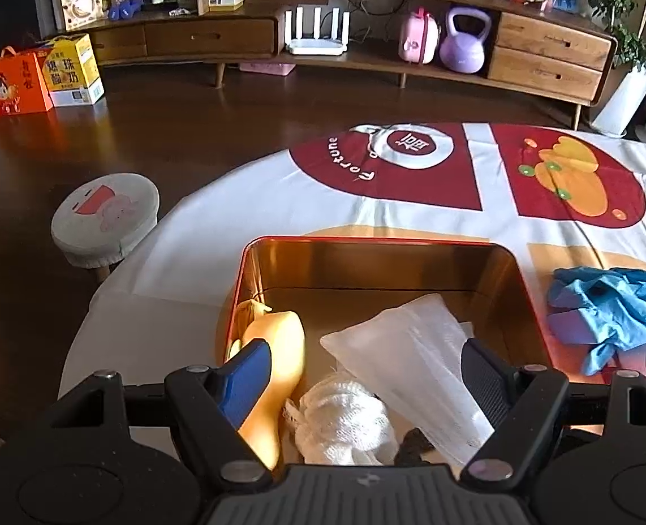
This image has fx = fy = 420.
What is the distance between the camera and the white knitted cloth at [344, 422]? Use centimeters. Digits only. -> 19.9
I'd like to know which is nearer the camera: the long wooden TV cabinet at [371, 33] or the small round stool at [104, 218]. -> small round stool
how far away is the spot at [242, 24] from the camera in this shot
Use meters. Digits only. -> 1.449
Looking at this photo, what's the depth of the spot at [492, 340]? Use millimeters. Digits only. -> 281
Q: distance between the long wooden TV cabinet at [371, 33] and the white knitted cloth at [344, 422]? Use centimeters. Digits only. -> 185.5
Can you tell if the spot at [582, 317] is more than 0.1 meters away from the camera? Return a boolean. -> true
